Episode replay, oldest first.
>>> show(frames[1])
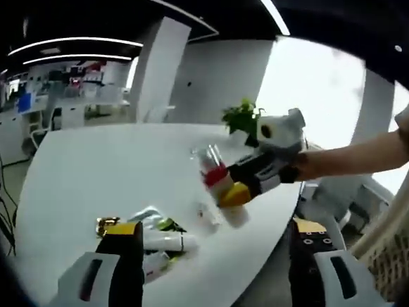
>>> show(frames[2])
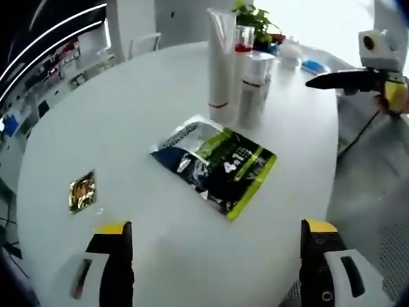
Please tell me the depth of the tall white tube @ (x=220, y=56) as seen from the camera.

~0.17 meters

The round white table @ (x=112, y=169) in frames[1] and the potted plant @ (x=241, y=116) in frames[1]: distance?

~0.94 meters

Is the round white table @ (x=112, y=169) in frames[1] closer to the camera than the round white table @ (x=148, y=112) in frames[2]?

no

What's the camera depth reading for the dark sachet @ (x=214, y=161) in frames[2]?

~0.20 meters

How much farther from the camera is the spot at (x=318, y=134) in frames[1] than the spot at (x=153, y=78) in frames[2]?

1.34 meters

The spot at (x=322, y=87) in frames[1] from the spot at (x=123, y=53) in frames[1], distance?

~6.18 meters

